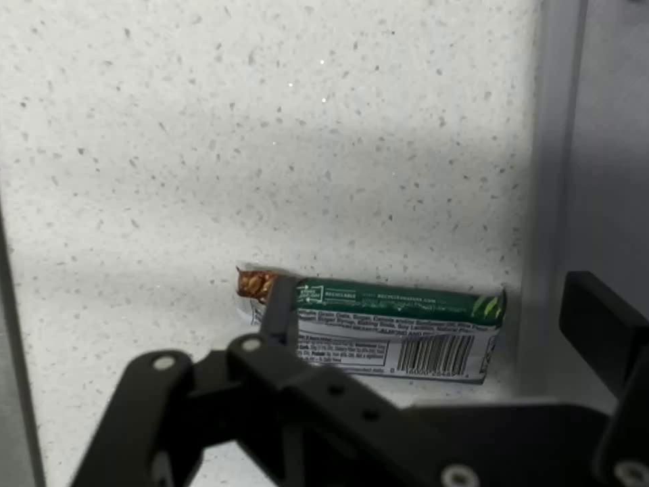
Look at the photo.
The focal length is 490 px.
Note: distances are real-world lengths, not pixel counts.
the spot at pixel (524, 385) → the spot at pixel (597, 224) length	84 millimeters
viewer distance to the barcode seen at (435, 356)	227 millimeters
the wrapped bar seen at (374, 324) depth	221 millimeters
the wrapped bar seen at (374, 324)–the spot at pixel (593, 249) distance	105 millimeters
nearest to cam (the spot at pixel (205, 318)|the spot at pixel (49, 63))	the spot at pixel (49, 63)
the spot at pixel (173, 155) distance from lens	211 millimeters
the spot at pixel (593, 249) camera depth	221 millimeters
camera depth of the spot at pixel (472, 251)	227 millimeters
